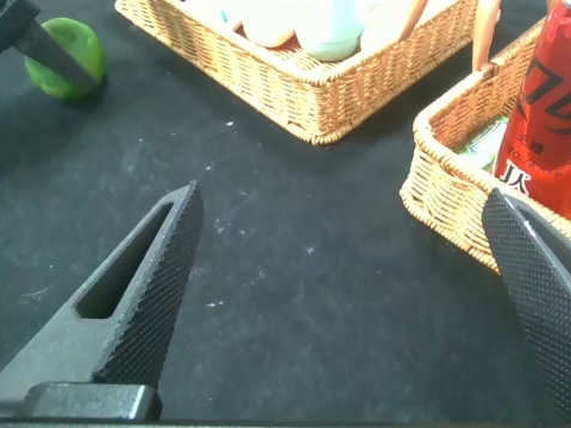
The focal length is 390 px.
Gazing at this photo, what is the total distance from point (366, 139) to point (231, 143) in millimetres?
120

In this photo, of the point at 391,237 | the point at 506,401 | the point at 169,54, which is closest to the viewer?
the point at 506,401

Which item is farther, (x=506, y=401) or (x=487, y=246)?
(x=487, y=246)

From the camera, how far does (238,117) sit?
1.212 feet

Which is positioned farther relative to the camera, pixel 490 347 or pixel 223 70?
pixel 223 70

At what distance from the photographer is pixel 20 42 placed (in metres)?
0.334

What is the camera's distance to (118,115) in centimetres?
38.8

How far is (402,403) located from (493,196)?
5.51 inches

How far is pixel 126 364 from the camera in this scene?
0.079 meters

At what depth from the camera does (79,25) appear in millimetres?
396

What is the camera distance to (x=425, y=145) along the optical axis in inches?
9.20

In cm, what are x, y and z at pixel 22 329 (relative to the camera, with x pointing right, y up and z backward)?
(-17.0, -7.5, -26.0)

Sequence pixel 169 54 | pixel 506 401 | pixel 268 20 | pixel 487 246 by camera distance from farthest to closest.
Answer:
pixel 169 54 → pixel 268 20 → pixel 487 246 → pixel 506 401

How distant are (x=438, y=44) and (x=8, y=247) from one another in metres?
0.406

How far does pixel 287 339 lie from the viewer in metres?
0.236

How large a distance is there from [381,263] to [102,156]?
259 millimetres

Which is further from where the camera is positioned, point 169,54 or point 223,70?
point 169,54

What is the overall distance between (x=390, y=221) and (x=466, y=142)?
10.3 centimetres

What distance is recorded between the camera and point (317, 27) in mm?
362

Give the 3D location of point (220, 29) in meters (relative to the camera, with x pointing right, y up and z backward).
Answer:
(-0.055, 0.159, -0.337)

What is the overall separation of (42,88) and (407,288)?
15.04 inches

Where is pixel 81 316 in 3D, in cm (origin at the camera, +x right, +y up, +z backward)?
(-4.2, -2.1, -8.3)

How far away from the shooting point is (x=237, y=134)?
35.4 centimetres
